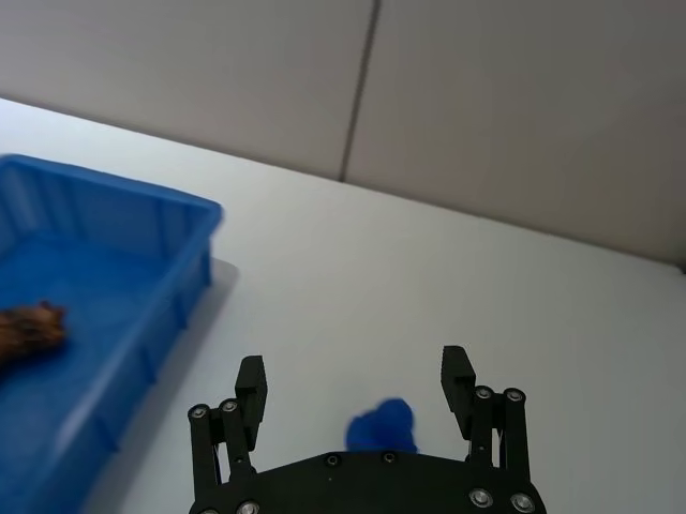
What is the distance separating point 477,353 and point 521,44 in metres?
0.285

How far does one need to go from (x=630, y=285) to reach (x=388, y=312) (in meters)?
0.288

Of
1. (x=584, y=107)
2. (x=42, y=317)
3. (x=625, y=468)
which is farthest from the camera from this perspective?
(x=584, y=107)

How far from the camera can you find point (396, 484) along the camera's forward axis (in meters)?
0.105

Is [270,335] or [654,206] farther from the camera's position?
[654,206]

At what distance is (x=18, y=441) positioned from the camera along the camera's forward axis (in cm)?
23.8

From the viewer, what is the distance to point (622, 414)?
327mm

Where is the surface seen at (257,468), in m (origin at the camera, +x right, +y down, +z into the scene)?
(-0.050, 0.127, 0.252)

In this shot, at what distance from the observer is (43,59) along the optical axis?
18.39 inches

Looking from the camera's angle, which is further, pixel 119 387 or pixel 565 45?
pixel 565 45

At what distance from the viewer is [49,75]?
1.567 feet

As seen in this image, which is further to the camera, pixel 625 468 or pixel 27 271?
pixel 27 271

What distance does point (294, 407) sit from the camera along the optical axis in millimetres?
284

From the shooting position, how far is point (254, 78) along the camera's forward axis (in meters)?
0.447

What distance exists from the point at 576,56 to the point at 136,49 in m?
0.440

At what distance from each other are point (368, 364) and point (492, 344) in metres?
0.115

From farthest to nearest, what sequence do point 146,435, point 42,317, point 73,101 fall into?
point 73,101
point 42,317
point 146,435

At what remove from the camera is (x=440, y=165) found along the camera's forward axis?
476 millimetres

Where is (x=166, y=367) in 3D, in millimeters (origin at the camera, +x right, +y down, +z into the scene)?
(-120, 76, 288)

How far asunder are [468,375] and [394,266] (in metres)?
0.257

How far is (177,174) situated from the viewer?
1.486 ft

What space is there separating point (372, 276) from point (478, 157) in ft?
0.623

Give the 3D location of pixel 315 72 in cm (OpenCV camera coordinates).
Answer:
(-2.6, -19.1, 43.4)
